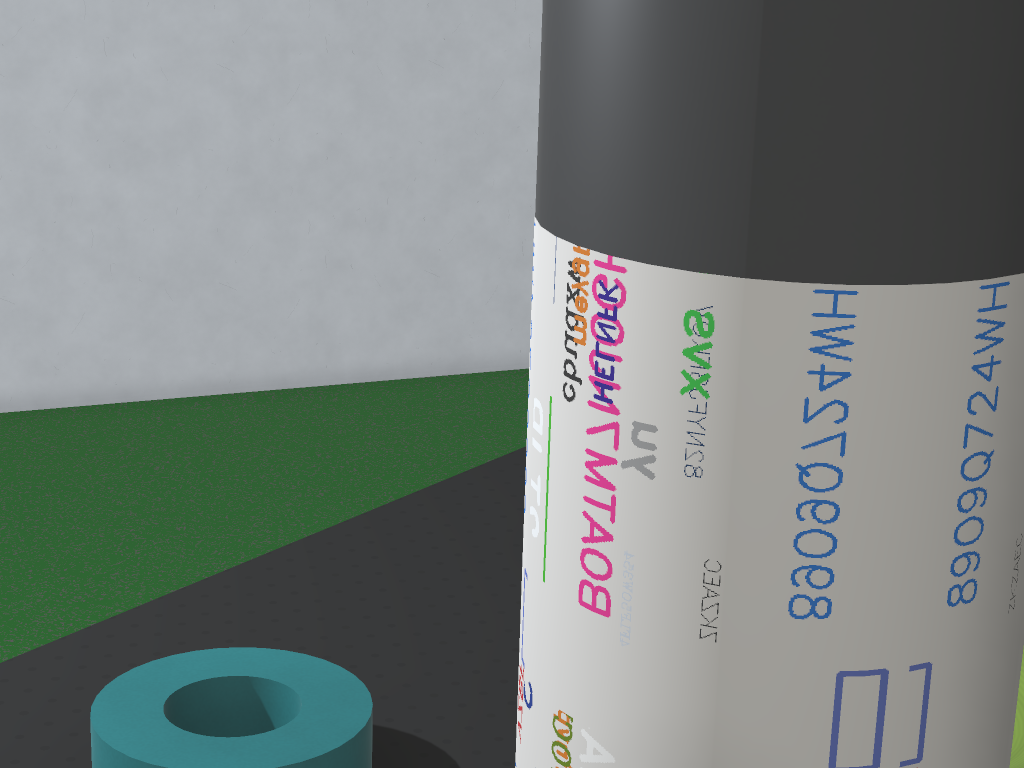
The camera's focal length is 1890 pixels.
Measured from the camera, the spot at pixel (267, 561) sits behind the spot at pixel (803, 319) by 0.300 m.
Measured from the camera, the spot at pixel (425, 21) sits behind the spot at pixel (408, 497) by 2.296 m.
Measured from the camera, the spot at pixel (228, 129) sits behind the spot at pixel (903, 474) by 2.575 m.
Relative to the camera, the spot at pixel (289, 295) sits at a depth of 2.969 m.
